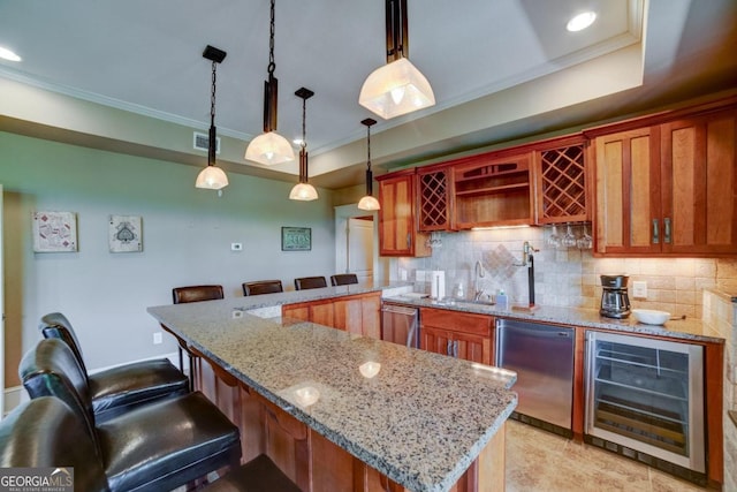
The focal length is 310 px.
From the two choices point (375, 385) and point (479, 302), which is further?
point (479, 302)

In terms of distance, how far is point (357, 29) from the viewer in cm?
202

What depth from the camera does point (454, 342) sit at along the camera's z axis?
2857 mm

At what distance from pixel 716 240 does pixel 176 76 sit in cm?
404

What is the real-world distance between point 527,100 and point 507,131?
0.36 m

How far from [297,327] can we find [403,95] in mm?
1343

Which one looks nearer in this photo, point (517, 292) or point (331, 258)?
point (517, 292)

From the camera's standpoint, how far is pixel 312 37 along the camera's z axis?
2098 mm

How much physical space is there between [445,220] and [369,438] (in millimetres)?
2840

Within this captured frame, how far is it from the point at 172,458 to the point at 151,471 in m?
0.06

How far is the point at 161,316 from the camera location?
2.10m

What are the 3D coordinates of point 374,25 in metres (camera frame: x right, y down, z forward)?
(0.04, -1.40, 1.99)

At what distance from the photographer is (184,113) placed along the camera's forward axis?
322 centimetres

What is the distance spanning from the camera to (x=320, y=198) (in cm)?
547

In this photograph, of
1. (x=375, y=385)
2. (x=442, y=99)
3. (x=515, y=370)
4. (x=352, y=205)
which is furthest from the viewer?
(x=352, y=205)

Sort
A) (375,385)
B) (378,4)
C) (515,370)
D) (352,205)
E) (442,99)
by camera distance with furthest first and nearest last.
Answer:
(352,205)
(442,99)
(515,370)
(378,4)
(375,385)

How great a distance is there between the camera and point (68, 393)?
971 mm

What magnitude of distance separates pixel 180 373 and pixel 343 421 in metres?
1.59

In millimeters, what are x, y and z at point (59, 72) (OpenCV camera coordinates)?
(-2453, -1379, 2482)

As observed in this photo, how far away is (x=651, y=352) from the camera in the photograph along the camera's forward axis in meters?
2.01

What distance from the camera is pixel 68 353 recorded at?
1.31 meters

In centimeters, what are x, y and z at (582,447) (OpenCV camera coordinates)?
(150, 141, 220)
